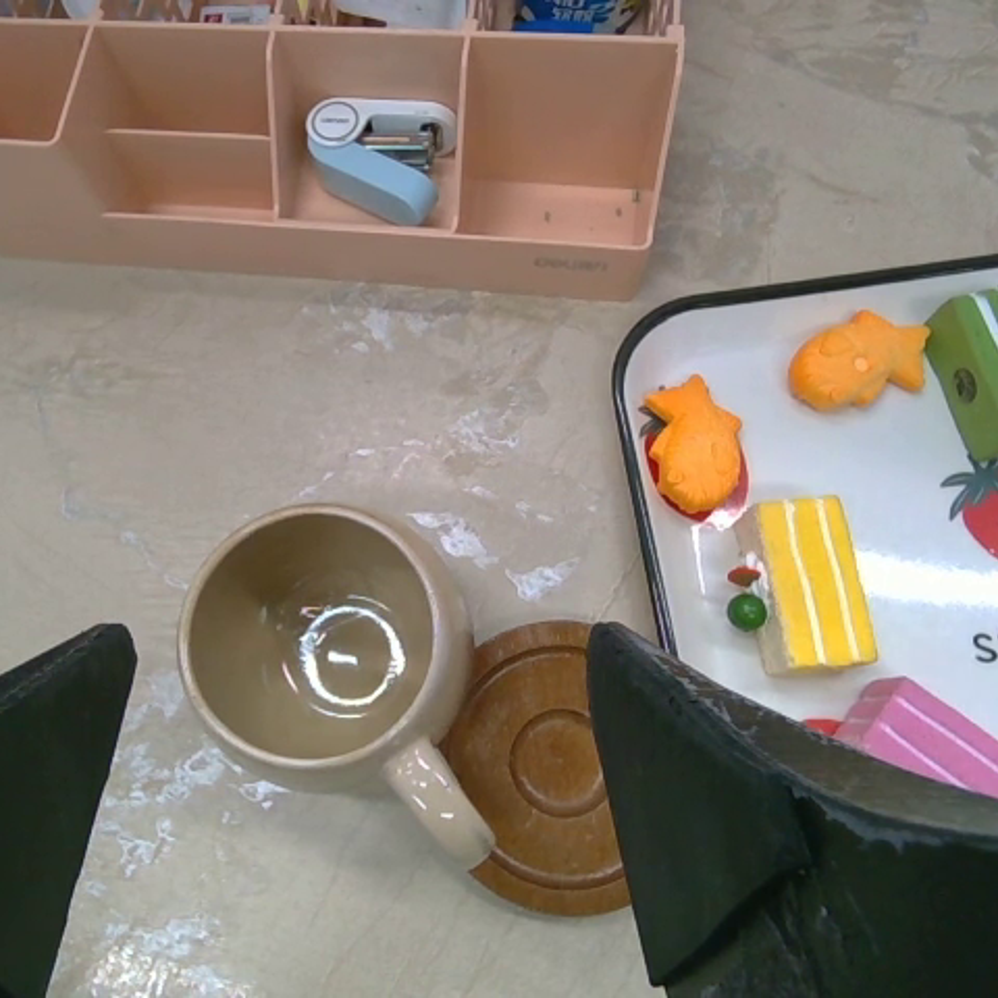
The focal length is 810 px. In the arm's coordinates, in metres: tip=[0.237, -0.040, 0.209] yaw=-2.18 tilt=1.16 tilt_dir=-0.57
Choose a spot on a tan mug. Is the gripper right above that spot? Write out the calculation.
Tan mug: at (319, 645)
Going straight down, the gripper lands at: (408, 699)
Offset right in the picture ≈ -0.042 m
Offset up in the picture ≈ 0.029 m
Picture right, in the arm's axes = (cos(yaw), sin(yaw)) = (cos(-2.18), sin(-2.18)) = (-0.572, -0.820)
Picture up, in the arm's axes = (-sin(yaw), cos(yaw)) = (0.820, -0.572)
Move = offset right · picture right + offset up · picture up = -0.042 · (-0.572, -0.820) + 0.029 · (0.820, -0.572) = (0.048, 0.018) m
Goal = tip + move = (0.237, -0.040) + (0.048, 0.018) = (0.285, -0.022) m
Distance to move = √(0.048² + 0.018²) = 0.051 m
Lined up (within 0.02 m)? 0.051 ≥ 0.02, so no
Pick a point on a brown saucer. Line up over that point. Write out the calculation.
Brown saucer: at (547, 759)
Going straight down, the gripper lands at: (408, 699)
Offset right in the picture ≈ 0.048 m
Offset up in the picture ≈ -0.016 m
Picture right, in the arm's axes = (cos(yaw), sin(yaw)) = (cos(-2.18), sin(-2.18)) = (-0.572, -0.820)
Picture up, in the arm's axes = (-sin(yaw), cos(yaw)) = (0.820, -0.572)
Move = offset right · picture right + offset up · picture up = 0.048 · (-0.572, -0.820) + (-0.016) · (0.820, -0.572) = (-0.041, -0.030) m
Goal = tip + move = (0.237, -0.040) + (-0.041, -0.030) = (0.196, -0.070) m
Distance to move = √((-0.041)² + (-0.030)²) = 0.051 m
Already lined up (within 0.02 m)? 0.051 ≥ 0.02, so no
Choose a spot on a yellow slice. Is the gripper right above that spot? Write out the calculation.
Yellow slice: at (807, 583)
Going straight down, the gripper lands at: (408, 699)
Offset right in the picture ≈ 0.147 m
Offset up in the picture ≈ 0.045 m
Picture right, in the arm's axes = (cos(yaw), sin(yaw)) = (cos(-2.18), sin(-2.18)) = (-0.572, -0.820)
Picture up, in the arm's axes = (-sin(yaw), cos(yaw)) = (0.820, -0.572)
Move = offset right · picture right + offset up · picture up = 0.147 · (-0.572, -0.820) + 0.045 · (0.820, -0.572) = (-0.047, -0.146) m
Goal = tip + move = (0.237, -0.040) + (-0.047, -0.146) = (0.190, -0.186) m
Distance to move = √((-0.047)² + (-0.146)²) = 0.153 m
Lined up (within 0.02 m)? 0.153 ≥ 0.02, so no
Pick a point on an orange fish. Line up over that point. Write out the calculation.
Orange fish: at (859, 360)
Going straight down, the gripper lands at: (408, 699)
Offset right in the picture ≈ 0.186 m
Offset up in the picture ≈ 0.141 m
Picture right, in the arm's axes = (cos(yaw), sin(yaw)) = (cos(-2.18), sin(-2.18)) = (-0.572, -0.820)
Picture up, in the arm's axes = (-sin(yaw), cos(yaw)) = (0.820, -0.572)
Move = offset right · picture right + offset up · picture up = 0.186 · (-0.572, -0.820) + 0.141 · (0.820, -0.572) = (0.009, -0.233) m
Goal = tip + move = (0.237, -0.040) + (0.009, -0.233) = (0.246, -0.273) m
Distance to move = √(0.009² + (-0.233)²) = 0.233 m
Already lined up (within 0.02 m)? 0.233 ≥ 0.02, so no
